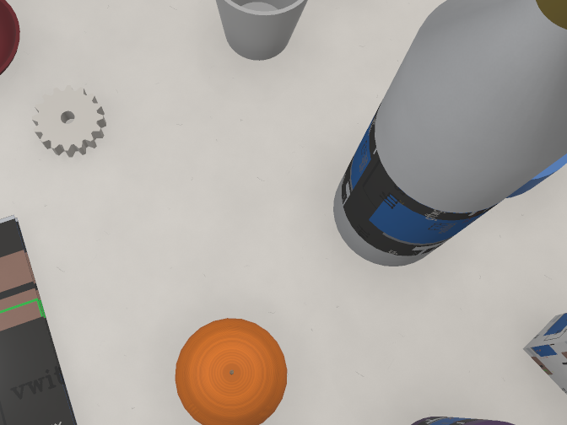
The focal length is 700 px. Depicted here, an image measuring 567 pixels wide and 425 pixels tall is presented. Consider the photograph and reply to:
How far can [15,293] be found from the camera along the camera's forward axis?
0.491 meters

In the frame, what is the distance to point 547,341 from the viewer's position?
19.08 inches

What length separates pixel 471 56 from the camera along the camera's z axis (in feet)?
0.928

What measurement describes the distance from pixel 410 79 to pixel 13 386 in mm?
342

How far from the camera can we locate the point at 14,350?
0.481 metres

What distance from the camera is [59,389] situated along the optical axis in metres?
0.477

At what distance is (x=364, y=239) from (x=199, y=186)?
0.134m

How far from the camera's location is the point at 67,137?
518mm

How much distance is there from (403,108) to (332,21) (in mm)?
274

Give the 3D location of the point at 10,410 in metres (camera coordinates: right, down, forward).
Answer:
(-0.186, 0.135, 0.471)

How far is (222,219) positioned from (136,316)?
0.095 meters

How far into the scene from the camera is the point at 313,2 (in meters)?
0.581

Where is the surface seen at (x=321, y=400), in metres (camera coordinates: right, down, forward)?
(0.027, 0.134, 0.498)

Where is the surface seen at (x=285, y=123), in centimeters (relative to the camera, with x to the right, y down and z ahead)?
(0.2, -7.0, 55.1)

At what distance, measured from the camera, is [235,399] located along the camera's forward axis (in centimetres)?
43.0

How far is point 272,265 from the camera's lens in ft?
1.708
